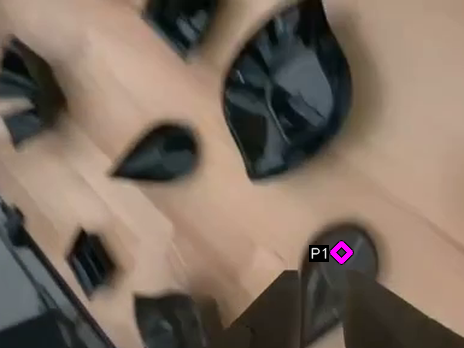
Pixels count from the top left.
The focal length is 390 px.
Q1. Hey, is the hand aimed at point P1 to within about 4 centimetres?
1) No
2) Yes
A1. 1) No

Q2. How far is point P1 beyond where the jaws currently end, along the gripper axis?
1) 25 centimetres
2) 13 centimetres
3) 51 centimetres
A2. 2) 13 centimetres

